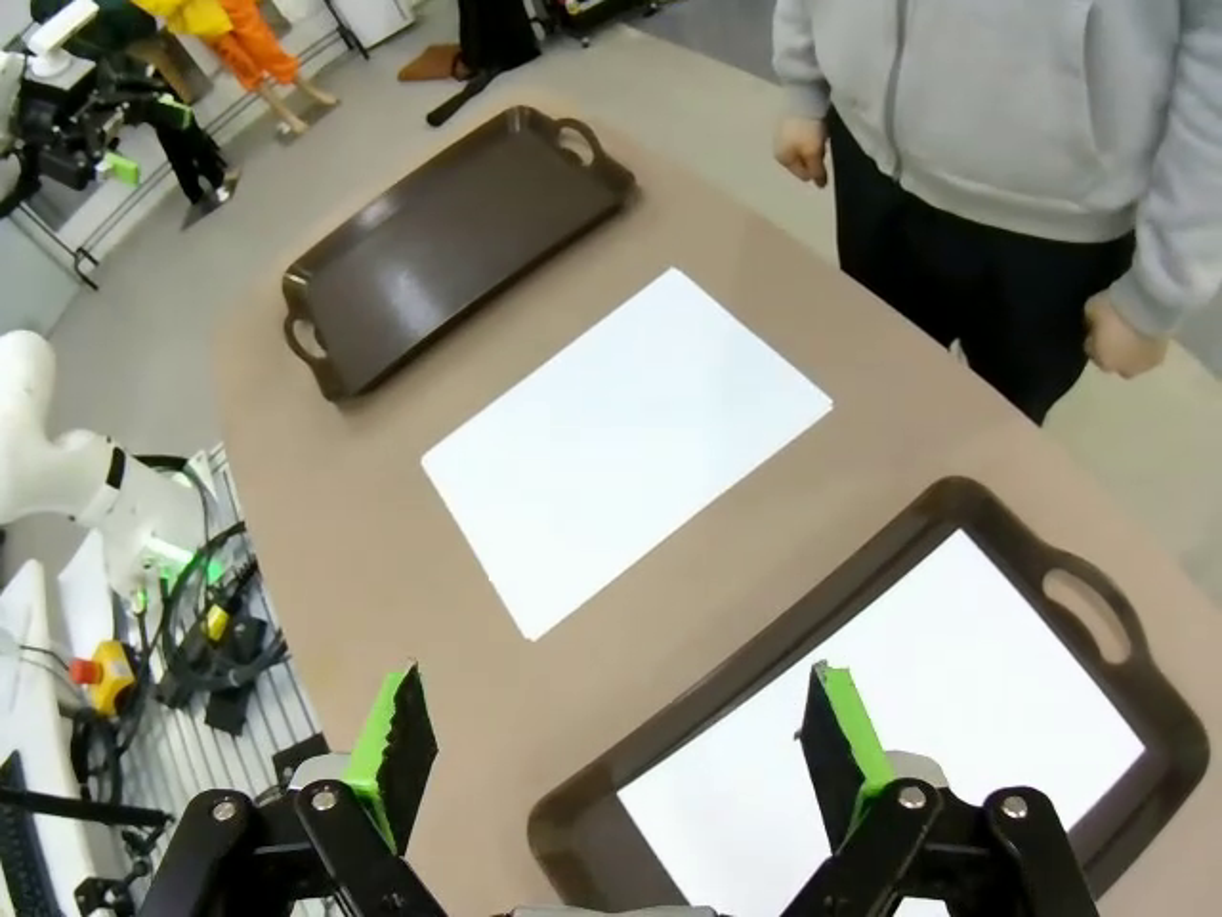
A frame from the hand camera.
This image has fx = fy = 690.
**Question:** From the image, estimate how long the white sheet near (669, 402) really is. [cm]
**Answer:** 29.3 centimeters

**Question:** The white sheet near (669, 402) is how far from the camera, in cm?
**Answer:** 56.2 centimeters

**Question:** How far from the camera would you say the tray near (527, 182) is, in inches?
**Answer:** 29.4 inches

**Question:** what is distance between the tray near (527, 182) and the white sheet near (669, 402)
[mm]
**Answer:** 366 millimeters

